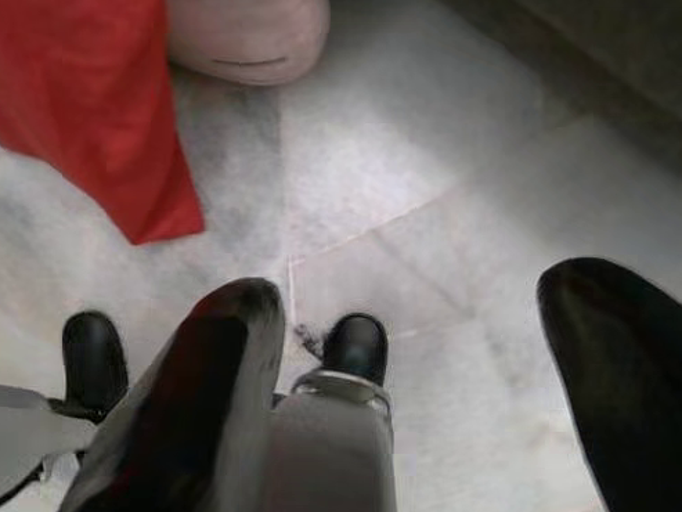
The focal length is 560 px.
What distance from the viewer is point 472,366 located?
2.038 feet

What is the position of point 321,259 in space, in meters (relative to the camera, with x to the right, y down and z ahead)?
(-0.023, 0.004, 0.638)

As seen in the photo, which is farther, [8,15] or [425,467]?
[425,467]

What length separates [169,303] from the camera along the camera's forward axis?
2.143 feet

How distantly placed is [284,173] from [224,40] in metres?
0.188

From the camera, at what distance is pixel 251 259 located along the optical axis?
644 mm

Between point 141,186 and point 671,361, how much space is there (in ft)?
1.790

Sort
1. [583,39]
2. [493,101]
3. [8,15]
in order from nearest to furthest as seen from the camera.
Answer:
[8,15]
[583,39]
[493,101]

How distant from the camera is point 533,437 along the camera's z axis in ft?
2.012

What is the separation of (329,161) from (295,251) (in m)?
0.109

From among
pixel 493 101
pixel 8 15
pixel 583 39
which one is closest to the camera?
pixel 8 15

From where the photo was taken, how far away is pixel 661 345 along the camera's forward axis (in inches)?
2.73

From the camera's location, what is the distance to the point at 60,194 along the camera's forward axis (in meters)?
0.655

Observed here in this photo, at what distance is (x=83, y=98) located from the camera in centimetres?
41.4

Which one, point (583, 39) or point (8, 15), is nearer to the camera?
point (8, 15)

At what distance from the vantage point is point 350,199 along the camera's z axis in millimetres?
632

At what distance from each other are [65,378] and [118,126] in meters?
0.320

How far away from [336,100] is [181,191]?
19.9 cm

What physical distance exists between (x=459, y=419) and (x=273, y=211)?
0.317m

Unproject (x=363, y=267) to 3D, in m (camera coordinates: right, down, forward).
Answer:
(0.024, 0.013, 0.634)

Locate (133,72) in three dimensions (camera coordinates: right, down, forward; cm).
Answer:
(-15.4, -13.6, 41.2)

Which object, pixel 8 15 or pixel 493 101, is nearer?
pixel 8 15

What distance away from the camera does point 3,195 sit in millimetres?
662
